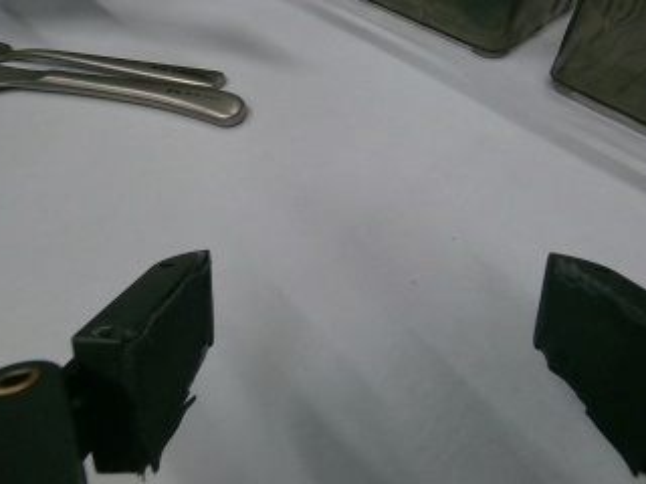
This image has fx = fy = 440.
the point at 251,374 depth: 0.126 m.
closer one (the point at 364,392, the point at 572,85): The point at 364,392.
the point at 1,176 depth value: 0.185 m.
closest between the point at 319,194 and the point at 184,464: The point at 184,464.
